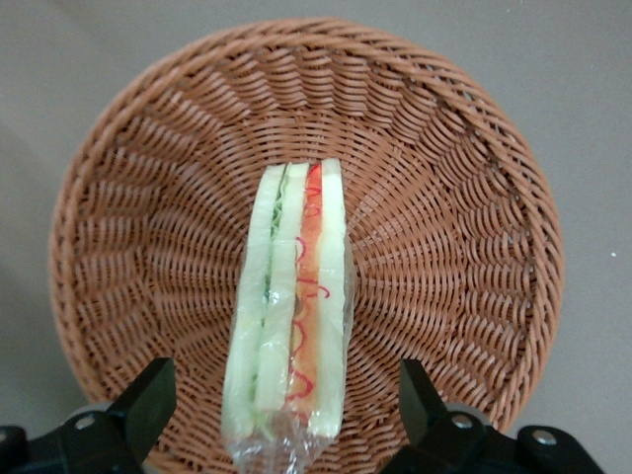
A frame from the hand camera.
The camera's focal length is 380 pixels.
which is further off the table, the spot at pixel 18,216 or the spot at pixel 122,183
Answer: the spot at pixel 122,183
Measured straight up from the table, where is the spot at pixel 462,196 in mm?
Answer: 21 mm
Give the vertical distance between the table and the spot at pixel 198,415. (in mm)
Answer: 29 mm
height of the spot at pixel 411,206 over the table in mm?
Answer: 16 mm
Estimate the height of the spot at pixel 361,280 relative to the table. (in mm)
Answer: 16 mm
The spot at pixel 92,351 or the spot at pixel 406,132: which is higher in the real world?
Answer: the spot at pixel 92,351
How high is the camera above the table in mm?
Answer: 266 mm
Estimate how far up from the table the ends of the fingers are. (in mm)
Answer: 113 mm
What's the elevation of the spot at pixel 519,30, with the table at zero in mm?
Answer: 0 mm
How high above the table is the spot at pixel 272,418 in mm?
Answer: 131 mm
